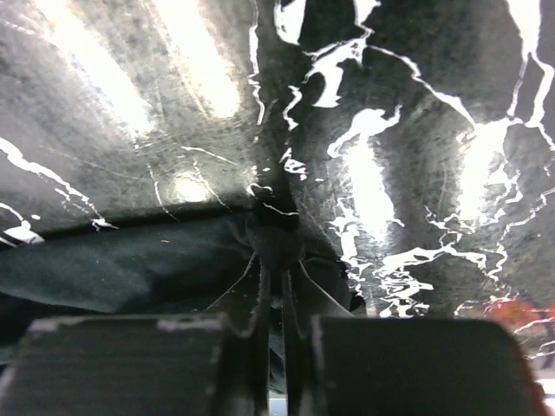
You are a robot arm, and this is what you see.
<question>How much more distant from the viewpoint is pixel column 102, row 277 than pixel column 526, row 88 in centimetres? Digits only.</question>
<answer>7.2</answer>
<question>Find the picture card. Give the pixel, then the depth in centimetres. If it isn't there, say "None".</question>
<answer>None</answer>
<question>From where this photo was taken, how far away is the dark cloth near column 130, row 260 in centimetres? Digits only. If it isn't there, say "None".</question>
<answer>14.6</answer>
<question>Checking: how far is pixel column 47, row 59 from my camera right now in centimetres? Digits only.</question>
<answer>8.3</answer>
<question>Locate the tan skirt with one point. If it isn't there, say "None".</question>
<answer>None</answer>
